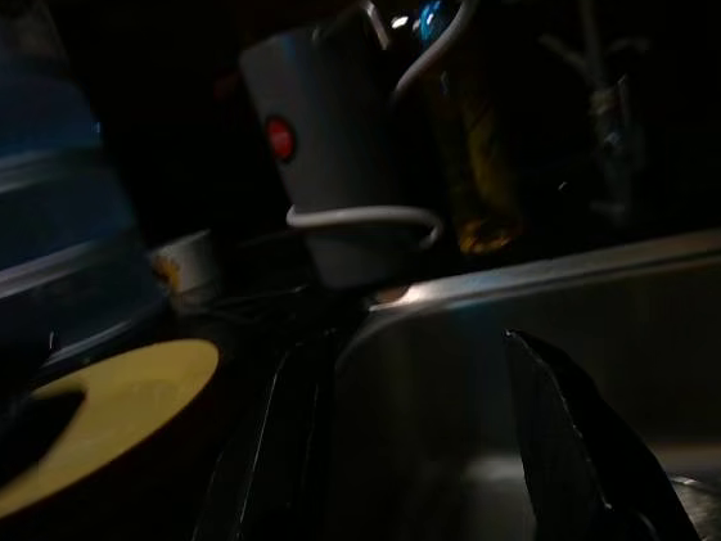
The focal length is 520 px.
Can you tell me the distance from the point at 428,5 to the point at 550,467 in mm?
447

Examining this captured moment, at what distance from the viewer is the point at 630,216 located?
454mm

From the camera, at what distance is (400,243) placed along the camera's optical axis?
1.675 ft

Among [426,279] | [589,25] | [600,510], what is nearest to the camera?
[600,510]

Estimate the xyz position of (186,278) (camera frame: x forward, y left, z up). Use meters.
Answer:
(0.635, 0.210, -0.009)

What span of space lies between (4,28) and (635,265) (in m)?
0.664

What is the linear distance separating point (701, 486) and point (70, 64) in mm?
762

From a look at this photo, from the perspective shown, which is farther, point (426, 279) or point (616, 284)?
point (426, 279)

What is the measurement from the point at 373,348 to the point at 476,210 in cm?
16.1

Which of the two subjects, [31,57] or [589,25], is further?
[31,57]

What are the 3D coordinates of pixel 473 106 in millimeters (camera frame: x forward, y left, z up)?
(452, -99, 144)

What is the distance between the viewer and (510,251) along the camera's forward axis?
48.7 centimetres

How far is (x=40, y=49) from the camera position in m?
0.579

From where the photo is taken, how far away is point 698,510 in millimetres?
394

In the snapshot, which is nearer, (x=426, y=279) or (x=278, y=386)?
(x=278, y=386)

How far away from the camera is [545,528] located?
0.261ft

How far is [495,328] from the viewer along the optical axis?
458 millimetres

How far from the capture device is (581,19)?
41.5cm

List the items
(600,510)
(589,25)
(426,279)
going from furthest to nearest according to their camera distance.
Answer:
(426,279) > (589,25) > (600,510)

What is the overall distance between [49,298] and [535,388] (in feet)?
1.971

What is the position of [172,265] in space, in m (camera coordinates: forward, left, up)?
(0.631, 0.225, 0.007)

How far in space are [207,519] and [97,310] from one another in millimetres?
598

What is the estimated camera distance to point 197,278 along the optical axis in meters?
0.640
